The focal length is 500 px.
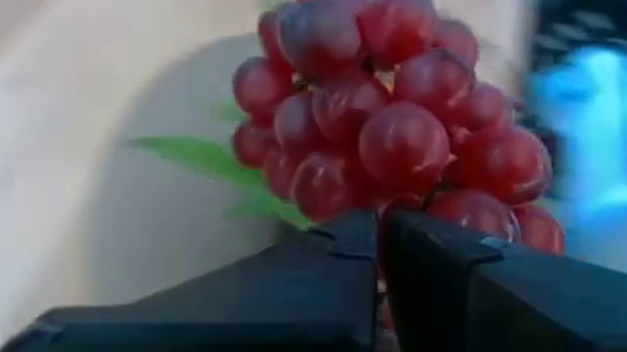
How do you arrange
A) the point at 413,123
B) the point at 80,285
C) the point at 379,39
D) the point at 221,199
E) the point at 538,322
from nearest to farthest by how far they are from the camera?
the point at 538,322 → the point at 413,123 → the point at 379,39 → the point at 80,285 → the point at 221,199

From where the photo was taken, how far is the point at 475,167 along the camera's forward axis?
12.7cm

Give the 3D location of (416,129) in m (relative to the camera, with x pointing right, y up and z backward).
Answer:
(0.025, 0.011, -0.118)

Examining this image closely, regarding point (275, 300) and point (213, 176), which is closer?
point (275, 300)

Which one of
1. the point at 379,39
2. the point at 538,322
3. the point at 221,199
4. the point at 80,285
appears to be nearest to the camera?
the point at 538,322

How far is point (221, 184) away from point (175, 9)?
144mm

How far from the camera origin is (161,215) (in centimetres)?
34.8

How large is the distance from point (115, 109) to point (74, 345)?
34.0 cm

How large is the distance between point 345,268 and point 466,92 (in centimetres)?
8.8

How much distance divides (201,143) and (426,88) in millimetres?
270

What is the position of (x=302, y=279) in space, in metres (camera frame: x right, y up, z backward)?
(-0.001, -0.011, -0.056)

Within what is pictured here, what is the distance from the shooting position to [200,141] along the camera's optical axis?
14.77 inches

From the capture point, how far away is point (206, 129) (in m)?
0.380

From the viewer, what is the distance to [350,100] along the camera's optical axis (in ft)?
0.444

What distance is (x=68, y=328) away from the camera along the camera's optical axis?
0.037 m

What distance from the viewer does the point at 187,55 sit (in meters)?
0.386

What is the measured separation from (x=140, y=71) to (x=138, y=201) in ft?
0.317

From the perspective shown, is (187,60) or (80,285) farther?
(187,60)

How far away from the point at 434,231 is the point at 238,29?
0.368 m

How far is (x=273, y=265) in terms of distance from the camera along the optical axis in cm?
6.3

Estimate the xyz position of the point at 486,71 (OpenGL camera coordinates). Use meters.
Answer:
(0.209, 0.127, -0.583)

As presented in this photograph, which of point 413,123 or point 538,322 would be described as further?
point 413,123

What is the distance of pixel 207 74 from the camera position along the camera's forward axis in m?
0.391
